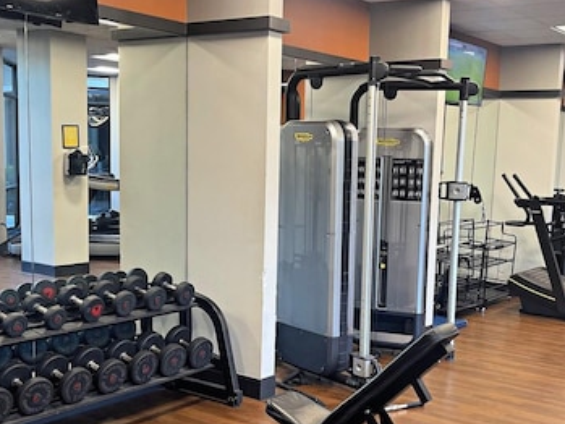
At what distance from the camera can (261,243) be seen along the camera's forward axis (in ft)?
15.4

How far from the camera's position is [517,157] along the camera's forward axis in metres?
8.94

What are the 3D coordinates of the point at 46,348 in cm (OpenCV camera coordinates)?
(-129, 75, 423)

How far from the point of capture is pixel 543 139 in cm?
875

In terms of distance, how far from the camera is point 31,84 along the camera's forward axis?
4.51m

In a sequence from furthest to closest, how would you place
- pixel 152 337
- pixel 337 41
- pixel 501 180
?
pixel 501 180 → pixel 337 41 → pixel 152 337

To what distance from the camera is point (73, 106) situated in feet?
17.3

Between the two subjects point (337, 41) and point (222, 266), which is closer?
point (222, 266)

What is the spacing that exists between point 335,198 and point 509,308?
13.1 feet

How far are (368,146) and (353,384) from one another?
1.59m

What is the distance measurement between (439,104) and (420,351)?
386cm

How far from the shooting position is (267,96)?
4.63 meters

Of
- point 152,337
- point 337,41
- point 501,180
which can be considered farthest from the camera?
point 501,180

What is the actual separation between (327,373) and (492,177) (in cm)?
476

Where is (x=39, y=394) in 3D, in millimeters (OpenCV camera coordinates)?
(-1190, 897, 3785)

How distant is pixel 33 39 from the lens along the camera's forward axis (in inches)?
177

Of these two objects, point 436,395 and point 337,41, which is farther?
point 337,41

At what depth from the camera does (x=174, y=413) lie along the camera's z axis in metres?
4.54

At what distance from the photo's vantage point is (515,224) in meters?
7.21

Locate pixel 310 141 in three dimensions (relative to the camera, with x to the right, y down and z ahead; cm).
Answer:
(19, -47, 516)

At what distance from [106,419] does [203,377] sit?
0.75m

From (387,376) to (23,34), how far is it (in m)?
2.78

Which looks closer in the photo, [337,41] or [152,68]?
[152,68]
